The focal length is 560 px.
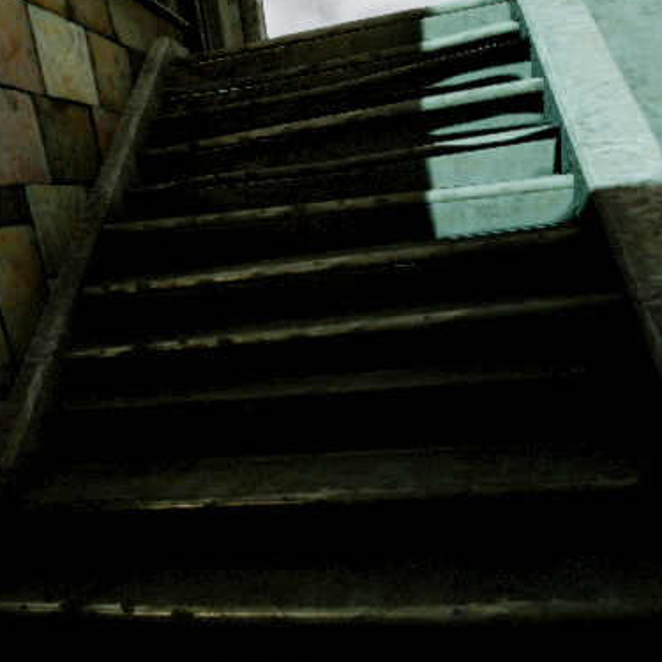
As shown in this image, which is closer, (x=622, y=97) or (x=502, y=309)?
(x=502, y=309)

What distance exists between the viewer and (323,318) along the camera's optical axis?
8.16 ft

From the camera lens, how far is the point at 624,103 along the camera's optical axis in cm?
275

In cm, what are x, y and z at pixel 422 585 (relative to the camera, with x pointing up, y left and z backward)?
(-79, -28, -174)

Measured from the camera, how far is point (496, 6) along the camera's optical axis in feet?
12.5

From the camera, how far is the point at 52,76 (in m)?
2.86

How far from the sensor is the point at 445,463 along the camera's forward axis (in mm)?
2019

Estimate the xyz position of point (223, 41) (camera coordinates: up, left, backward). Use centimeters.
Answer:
(341, 130, -671)

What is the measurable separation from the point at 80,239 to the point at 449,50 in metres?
2.53

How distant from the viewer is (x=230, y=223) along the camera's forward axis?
2867 millimetres

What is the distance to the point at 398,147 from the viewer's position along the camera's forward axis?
3.24 meters

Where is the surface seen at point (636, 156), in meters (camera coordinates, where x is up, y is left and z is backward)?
(0.74, -1.30, -2.52)

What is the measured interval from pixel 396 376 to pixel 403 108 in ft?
5.46

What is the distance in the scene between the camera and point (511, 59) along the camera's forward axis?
336 cm

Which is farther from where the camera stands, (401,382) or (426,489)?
(401,382)

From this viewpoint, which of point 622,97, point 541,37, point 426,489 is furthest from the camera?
point 541,37

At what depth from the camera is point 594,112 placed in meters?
2.75

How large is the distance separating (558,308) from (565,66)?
152cm

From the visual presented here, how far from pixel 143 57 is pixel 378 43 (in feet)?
5.41

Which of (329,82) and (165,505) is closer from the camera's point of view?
(165,505)

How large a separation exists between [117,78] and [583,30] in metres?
2.74

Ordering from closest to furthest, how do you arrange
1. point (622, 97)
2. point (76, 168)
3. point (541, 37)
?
point (622, 97) → point (76, 168) → point (541, 37)

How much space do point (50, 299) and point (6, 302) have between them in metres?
0.29
